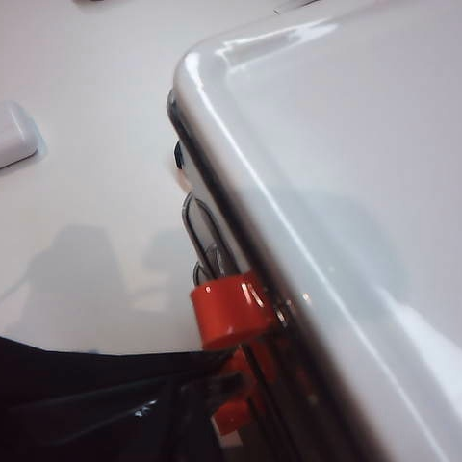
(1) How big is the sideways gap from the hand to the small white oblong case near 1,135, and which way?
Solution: 154 millimetres left
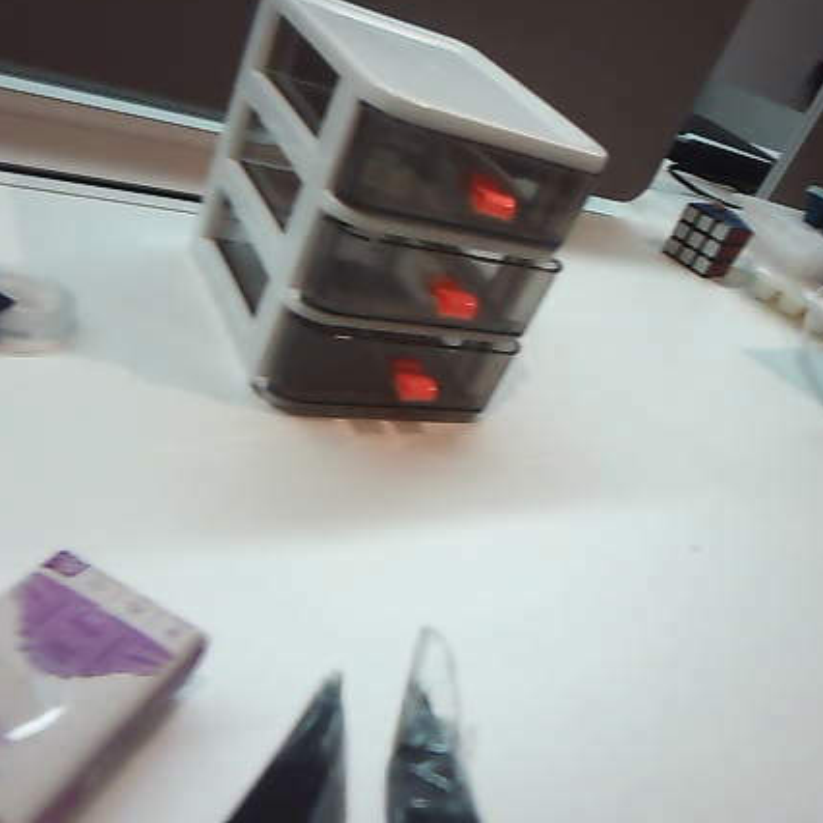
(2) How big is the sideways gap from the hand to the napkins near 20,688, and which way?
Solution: 102 millimetres left
